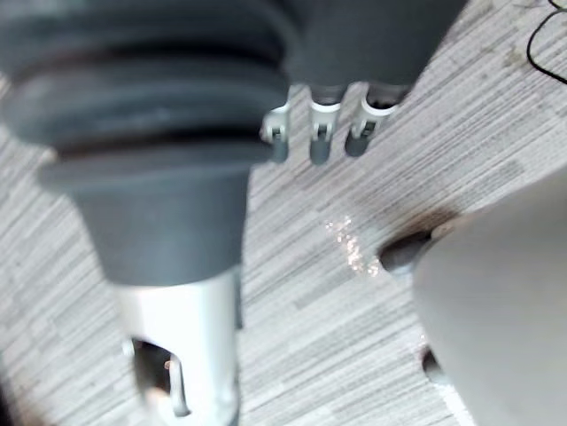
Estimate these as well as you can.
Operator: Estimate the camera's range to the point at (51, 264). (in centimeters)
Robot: It's 93.3 centimeters away.
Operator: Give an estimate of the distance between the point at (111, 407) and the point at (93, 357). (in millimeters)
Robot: Somewhere around 160 millimeters.
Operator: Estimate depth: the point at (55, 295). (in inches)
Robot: That's 36.0 inches.
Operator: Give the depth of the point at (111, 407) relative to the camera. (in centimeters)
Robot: 79.7 centimeters from the camera.
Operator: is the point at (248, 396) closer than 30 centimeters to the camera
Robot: No
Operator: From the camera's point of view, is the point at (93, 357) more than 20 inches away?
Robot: Yes
